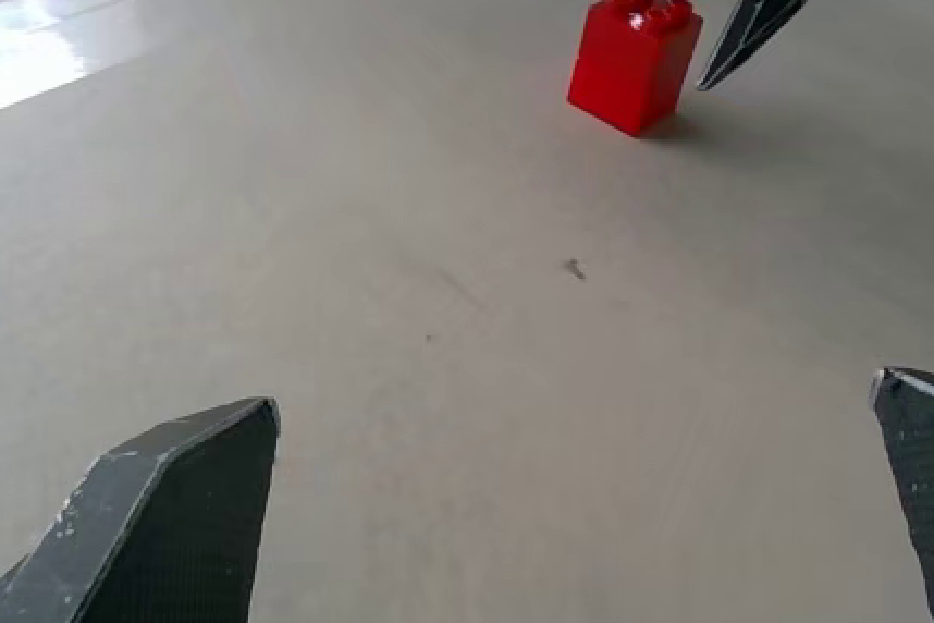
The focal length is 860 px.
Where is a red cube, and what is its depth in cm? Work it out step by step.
Position in the image: (632, 59)
Edges: (580, 40), (686, 74)
Span in the image = √((686 − 580)² + (74 − 40)²) = 111 px
Actual span ≈ 3.9 cm
Distance from the camera = focal length × actual span / span in the image = 860 × 3.9 / 111 = 30.2 cm
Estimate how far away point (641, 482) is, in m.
0.195
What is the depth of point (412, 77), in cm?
30.4
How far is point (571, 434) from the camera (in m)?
0.202
